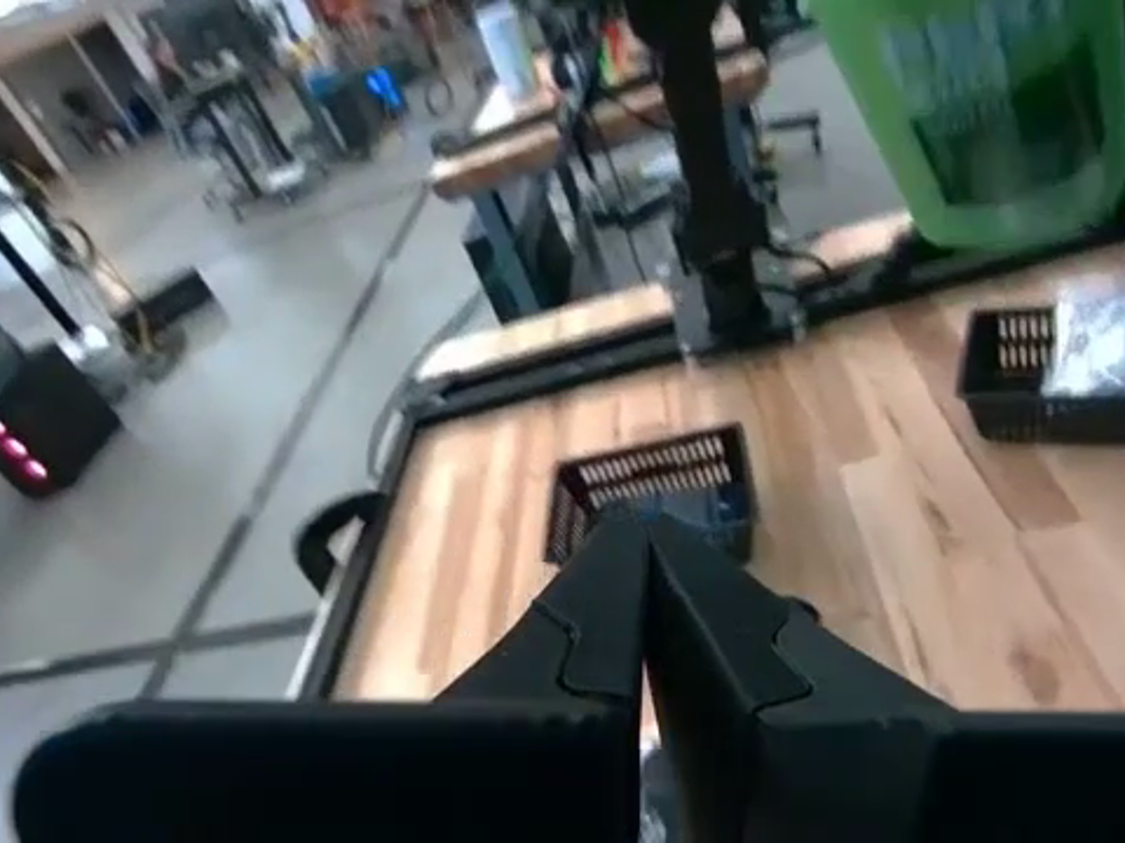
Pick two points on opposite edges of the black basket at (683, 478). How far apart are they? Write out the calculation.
Real span ≈ 15.5 cm
Edges: (551, 495), (750, 492)
Apparent span = sqrt((750 - 551)^2 + (495 - 492)^2) = 199 px
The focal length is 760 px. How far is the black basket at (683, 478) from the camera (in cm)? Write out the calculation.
Distance from the camera = focal length * real span / apparent span = 760 * 15.5 / 199 = 59.2 cm
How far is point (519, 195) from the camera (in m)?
2.161
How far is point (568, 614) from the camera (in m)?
0.073
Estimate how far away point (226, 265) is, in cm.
517.3
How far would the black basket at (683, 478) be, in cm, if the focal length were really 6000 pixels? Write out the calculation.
Distance from the camera = focal length * real span / apparent span = 6000 * 15.5 / 199 = 467.3 cm
